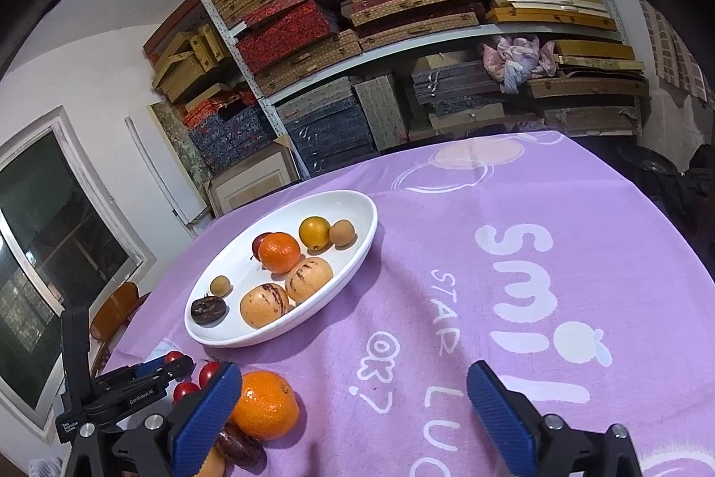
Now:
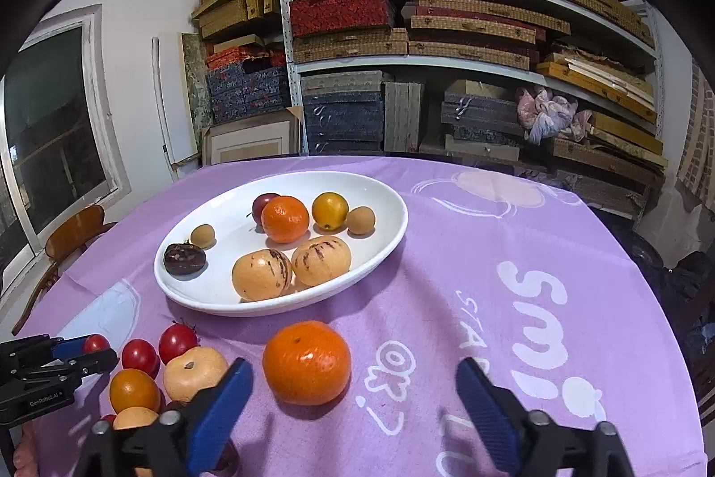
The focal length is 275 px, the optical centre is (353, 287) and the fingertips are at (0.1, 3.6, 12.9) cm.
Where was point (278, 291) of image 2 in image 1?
[277, 315]
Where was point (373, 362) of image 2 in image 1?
[364, 354]
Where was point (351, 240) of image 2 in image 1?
[335, 253]
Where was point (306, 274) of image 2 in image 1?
[296, 295]
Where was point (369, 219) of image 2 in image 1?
[346, 229]
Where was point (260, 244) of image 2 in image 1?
[266, 279]
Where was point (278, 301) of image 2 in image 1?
[274, 324]
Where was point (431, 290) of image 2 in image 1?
[405, 277]
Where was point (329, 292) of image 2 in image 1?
[316, 304]
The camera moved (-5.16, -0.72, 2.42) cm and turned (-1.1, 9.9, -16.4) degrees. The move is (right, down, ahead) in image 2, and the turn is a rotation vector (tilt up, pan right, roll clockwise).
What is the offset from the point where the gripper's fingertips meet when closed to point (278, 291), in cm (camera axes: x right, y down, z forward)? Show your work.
Match in image 1: (277, 315)
Lens distortion: small
With the camera's turn undone = (277, 315) rotated by (1.1, -9.9, 16.4) degrees = (219, 280)
Shift in x = 219 - 278 = -59 px
Pixels from centre = 219 - 353 = -134 px
Depth = (focal length * move right - pixels from centre * move ahead) / shift = (275 * (-5.16) - (-134) * 2.42) / (-59) = (-1419 - (-324.28)) / (-59) = -1094.72 / (-59) = 18.6 cm
Right of the camera = (x - centre x) * depth / focal length = (278 - 353) * 18.6 / 275 = -5.1 cm
Down from the camera = (y - centre y) * depth / focal length = (291 - 287) * 18.6 / 275 = 0.3 cm
From the fingertips = (right, down, depth) - fingertips = (-5.1, 0.3, 18.6) - (0.1, 3.6, 12.9) = (-5.2, -3.3, 5.7) cm
Between the fingers? no
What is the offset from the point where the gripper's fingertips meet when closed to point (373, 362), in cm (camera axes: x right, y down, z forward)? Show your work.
Match in image 1: (364, 354)
Lens distortion: small
With the camera's turn undone = (364, 354) rotated by (1.1, -9.9, 16.4) degrees = (298, 343)
Shift in x = 298 - 373 = -75 px
Pixels from centre = 298 - 353 = -55 px
Depth = (focal length * move right - pixels from centre * move ahead) / shift = (275 * (-5.16) - (-55) * 2.42) / (-75) = (-1419 - (-133.1)) / (-75) = -1285.9 / (-75) = 17.1 cm
Right of the camera = (x - centre x) * depth / focal length = (373 - 353) * 17.1 / 275 = 1.2 cm
Down from the camera = (y - centre y) * depth / focal length = (362 - 287) * 17.1 / 275 = 4.7 cm
From the fingertips = (right, down, depth) - fingertips = (1.2, 4.7, 17.1) - (0.1, 3.6, 12.9) = (1.1, 1.1, 4.2) cm
Between the fingers? no
